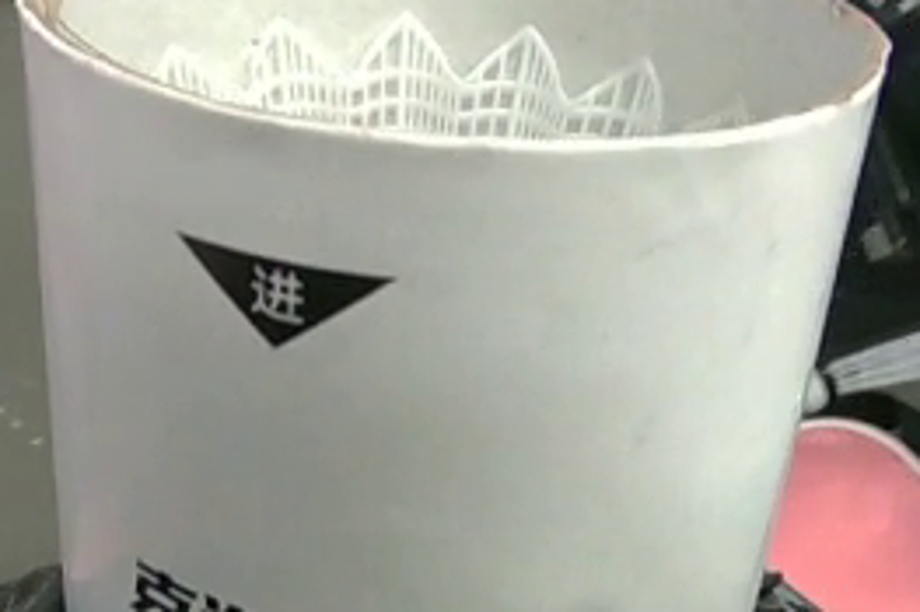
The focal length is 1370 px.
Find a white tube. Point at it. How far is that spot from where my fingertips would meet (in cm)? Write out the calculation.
Where the fingertips would meet: pixel (400, 601), depth ≈ 14.9 cm
White tube: pixel (425, 431), depth ≈ 8.9 cm
Forward = object depth − fingertip depth = 8.9 − 14.9 = -6.0 cm
Right of the fingertips ≈ 0.1 cm
Down from the fingertips ≈ -1.9 cm
Total distance = √(forward² + right² + down²) = √((-6.0)² + 0.1² + (-1.9)²) = 6.3 cm
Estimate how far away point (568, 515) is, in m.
0.093
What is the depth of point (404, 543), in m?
0.093
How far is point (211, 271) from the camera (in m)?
0.088
